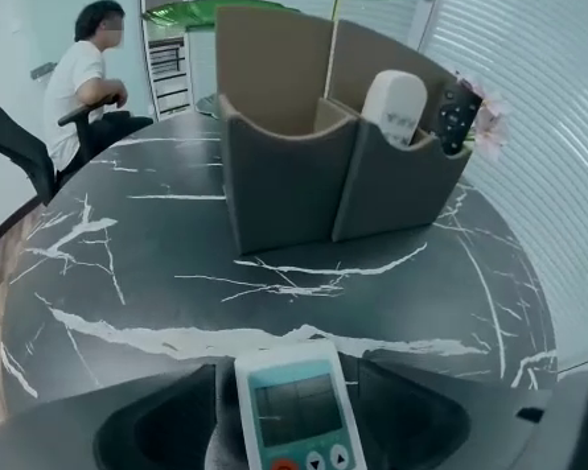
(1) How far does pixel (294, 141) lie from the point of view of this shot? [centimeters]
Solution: About 11.7 centimeters.
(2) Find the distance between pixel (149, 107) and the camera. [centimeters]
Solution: About 155.4 centimeters.
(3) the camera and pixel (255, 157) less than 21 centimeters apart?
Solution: Yes.
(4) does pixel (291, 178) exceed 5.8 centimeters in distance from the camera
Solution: Yes.
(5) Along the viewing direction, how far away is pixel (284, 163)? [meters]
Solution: About 0.125 meters.
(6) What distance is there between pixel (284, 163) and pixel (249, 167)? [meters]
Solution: About 0.022 meters.
